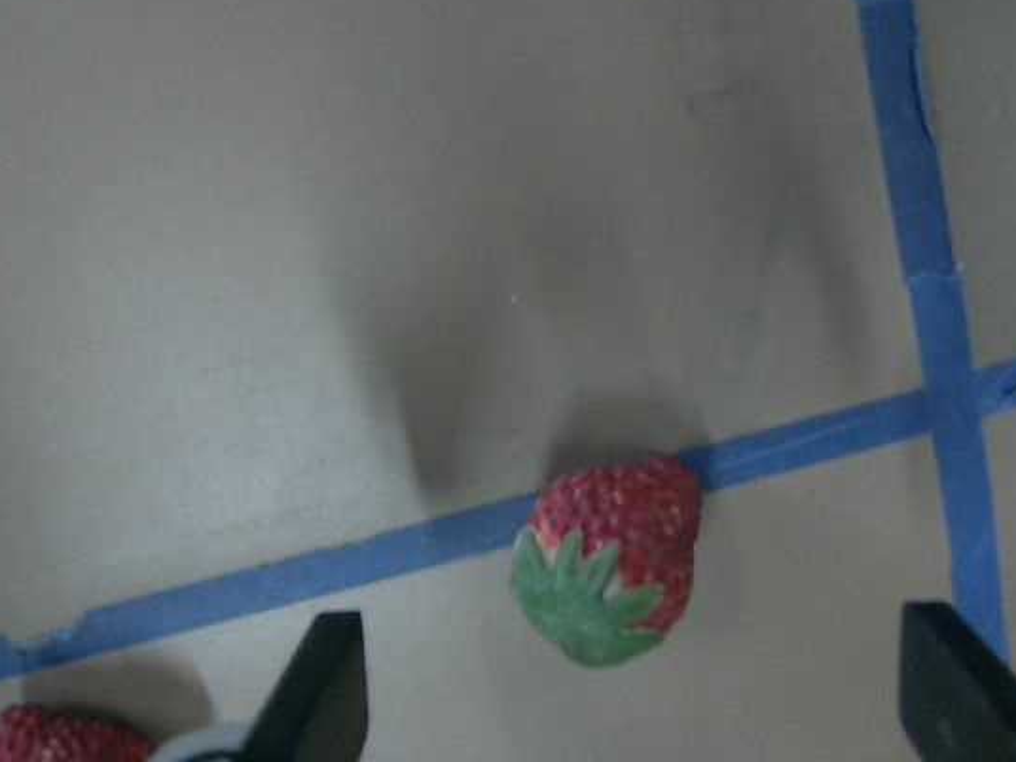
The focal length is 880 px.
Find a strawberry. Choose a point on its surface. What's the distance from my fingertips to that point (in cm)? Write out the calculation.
Where the fingertips would meet: at (626, 627), depth ≈ 16.0 cm
Strawberry: at (601, 573), depth ≈ 14.2 cm
Forward = object depth - fingertip depth = 14.2 - 16.0 = -1.8 cm
Right of the fingertips ≈ -0.5 cm
Down from the fingertips ≈ -1.5 cm
Total distance = sqrt(forward^2 + right^2 + down^2) = sqrt((-1.8)^2 + (-0.5)^2 + (-1.5)^2) = 2.4 cm
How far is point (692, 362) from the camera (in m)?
0.165
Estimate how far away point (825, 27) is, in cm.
15.0
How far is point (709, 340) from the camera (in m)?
0.164
